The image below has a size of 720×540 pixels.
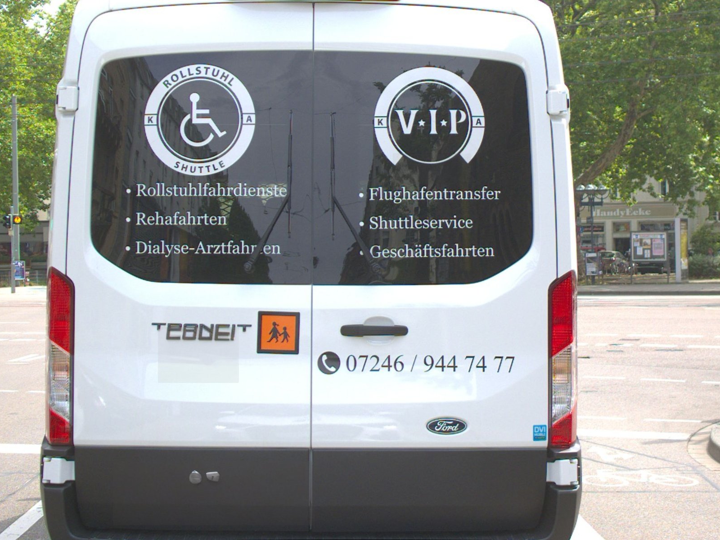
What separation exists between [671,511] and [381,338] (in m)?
4.40

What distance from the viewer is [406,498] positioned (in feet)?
17.2

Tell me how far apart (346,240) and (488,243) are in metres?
0.54

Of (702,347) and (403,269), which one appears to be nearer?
(403,269)

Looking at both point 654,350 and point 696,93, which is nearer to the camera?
point 654,350

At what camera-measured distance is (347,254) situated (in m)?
5.29

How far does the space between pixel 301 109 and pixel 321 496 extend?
132 cm

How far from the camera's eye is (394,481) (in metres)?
5.20

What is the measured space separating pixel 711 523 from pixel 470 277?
3942 mm

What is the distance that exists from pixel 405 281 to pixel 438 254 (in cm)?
18

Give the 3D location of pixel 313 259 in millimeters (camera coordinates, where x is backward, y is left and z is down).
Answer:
(-5306, 160, -35)

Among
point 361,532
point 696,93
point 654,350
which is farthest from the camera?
point 696,93

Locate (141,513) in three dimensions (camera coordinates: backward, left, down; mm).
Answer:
(-5257, 743, 824)

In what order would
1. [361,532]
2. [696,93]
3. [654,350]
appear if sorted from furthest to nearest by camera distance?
[696,93] > [654,350] > [361,532]

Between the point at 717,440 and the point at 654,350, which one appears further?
the point at 654,350

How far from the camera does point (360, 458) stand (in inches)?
207

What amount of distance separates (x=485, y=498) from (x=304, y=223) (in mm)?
1134

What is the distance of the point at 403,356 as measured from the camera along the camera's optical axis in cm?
530

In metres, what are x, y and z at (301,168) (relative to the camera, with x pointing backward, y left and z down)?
(-5.33, 0.20, -0.35)

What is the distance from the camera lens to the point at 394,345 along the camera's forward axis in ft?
17.3

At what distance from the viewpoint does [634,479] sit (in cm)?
1049

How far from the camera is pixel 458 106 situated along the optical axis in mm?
5435

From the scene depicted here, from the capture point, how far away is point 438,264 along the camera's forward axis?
17.4ft
